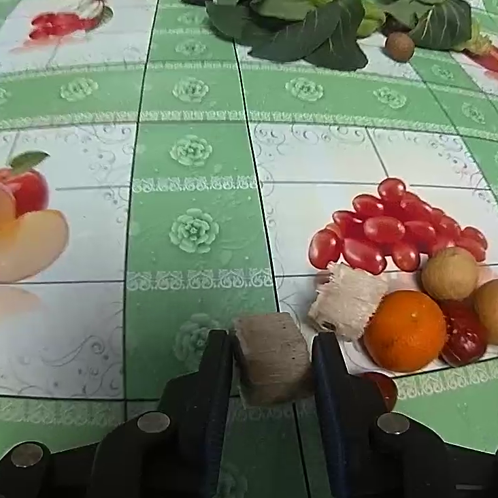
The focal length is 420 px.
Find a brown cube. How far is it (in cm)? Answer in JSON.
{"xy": [273, 356], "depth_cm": 11.3}
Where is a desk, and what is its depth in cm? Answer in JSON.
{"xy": [194, 108], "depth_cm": 21.8}
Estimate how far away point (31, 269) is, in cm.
15.1
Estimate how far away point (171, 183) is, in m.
0.186
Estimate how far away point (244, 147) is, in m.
0.206
